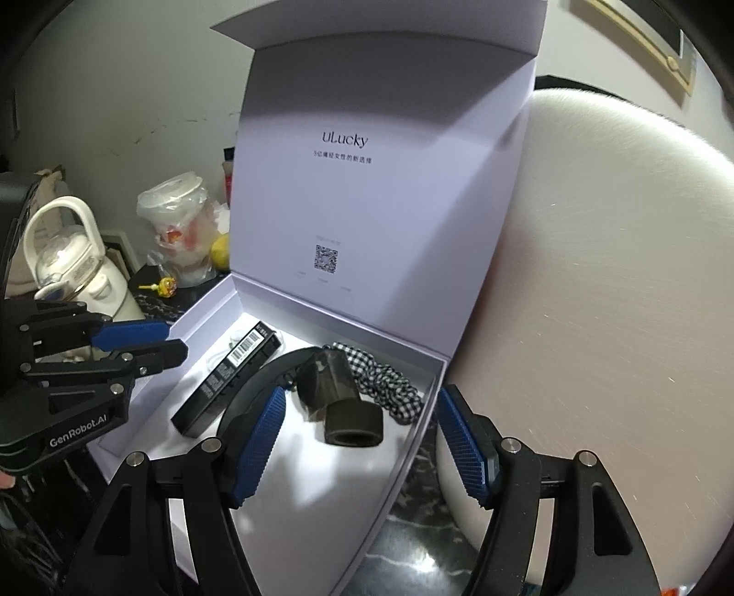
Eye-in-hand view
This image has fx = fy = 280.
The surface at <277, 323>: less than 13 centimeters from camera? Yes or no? No
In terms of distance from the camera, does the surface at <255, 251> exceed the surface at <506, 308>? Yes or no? Yes
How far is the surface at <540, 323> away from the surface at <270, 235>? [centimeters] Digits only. 20.6
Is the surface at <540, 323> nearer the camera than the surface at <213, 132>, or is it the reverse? surface at <540, 323>
